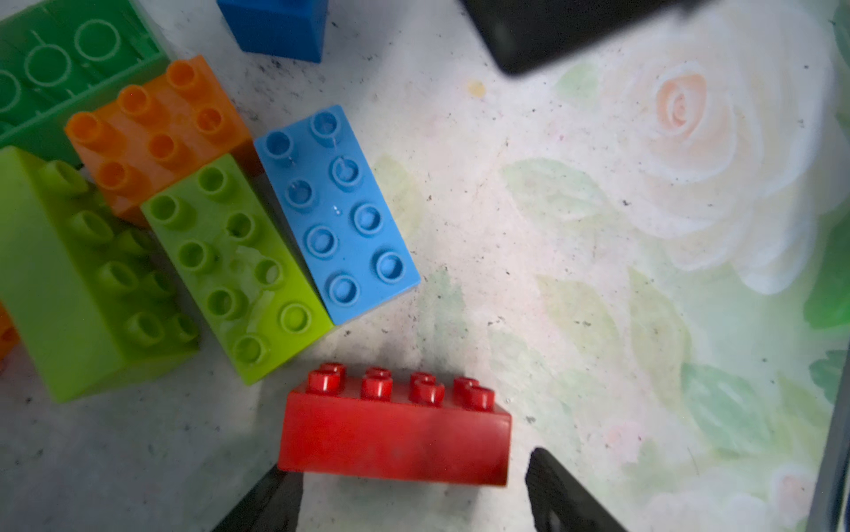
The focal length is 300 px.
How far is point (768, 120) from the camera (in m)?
0.135
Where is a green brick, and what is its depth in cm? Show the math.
Pixel: (252, 291)
Opposite edges: (185, 178), (291, 357)
Size in pixels = √((291 − 185)² + (357 − 178)²) = 208 px
True size ≈ 5.9 cm
Distance = focal length × true size / size in pixels = 300 × 5.9 / 208 = 8.5 cm
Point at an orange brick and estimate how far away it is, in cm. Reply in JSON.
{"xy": [172, 124], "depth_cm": 9.1}
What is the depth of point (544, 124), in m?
0.124
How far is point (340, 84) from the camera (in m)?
0.117
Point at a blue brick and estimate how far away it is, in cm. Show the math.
Pixel: (352, 248)
Opposite edges: (293, 233), (381, 194)
Size in pixels = √((381 − 293)² + (233 − 194)²) = 96 px
True size ≈ 2.9 cm
Distance = focal length × true size / size in pixels = 300 × 2.9 / 96 = 9.1 cm
